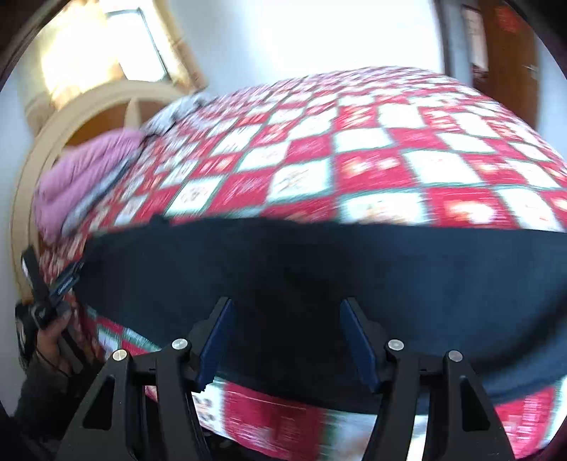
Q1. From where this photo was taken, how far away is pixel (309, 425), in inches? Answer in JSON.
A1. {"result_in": 4.6}

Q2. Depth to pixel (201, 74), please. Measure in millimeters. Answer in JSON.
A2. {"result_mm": 1345}

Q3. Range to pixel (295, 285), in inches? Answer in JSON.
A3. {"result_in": 6.7}

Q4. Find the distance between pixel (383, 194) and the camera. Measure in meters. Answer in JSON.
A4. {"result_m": 0.207}

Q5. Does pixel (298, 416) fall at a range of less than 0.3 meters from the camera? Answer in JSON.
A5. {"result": true}

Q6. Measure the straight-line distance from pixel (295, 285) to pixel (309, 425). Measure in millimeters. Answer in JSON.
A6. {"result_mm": 112}

